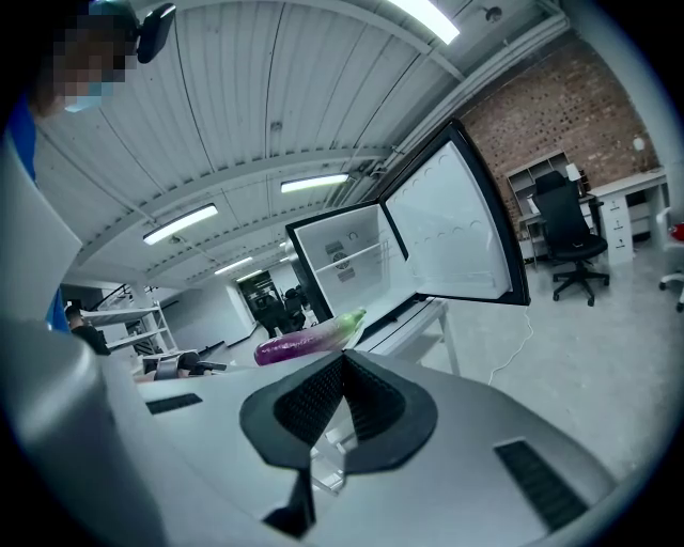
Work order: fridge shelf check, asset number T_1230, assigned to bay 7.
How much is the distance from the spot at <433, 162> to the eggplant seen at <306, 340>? Around 48.8 cm, point to point.
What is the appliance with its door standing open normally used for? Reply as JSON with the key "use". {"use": "keeping food and drinks cold"}
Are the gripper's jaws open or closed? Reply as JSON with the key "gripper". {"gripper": "closed"}
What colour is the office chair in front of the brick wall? Black
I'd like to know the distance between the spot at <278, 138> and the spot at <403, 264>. I get 225.5 cm.
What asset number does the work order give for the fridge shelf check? T_1230
